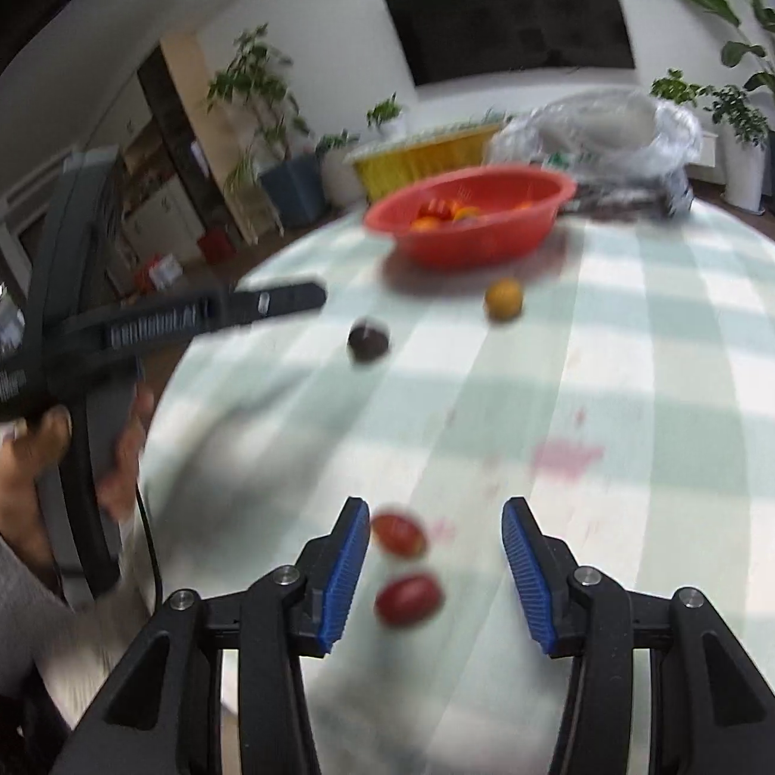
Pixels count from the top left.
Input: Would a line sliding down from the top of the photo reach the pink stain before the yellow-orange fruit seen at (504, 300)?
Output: no
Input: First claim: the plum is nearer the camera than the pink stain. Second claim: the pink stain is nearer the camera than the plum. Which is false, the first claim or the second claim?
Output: the first claim
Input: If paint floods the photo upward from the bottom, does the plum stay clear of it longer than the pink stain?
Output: yes
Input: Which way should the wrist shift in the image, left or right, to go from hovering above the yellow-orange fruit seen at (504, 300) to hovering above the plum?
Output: left
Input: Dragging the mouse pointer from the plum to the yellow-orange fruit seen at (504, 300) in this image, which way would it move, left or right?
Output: right
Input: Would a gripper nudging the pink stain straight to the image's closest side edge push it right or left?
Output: right
